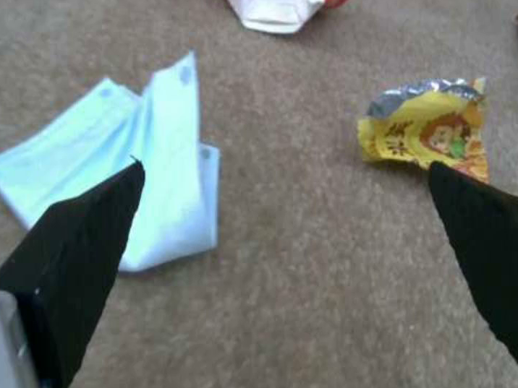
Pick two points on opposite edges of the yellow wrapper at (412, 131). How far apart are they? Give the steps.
Real size ~ 9.3 cm
Opposite edges: (357, 133), (482, 130)
Size in pixels = sqrt((482 - 357)**2 + (133 - 130)**2) = 125 px
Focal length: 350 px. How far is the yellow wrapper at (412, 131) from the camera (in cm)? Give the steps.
Distance from the camera = focal length * real size / size in pixels = 350 * 9.3 / 125 = 26.0 cm
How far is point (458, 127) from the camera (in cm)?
26.5
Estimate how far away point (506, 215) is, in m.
0.09
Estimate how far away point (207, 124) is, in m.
0.29
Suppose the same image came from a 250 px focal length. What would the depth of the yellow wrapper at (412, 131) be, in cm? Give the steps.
Distance from the camera = focal length * real size / size in pixels = 250 * 9.3 / 125 = 18.6 cm
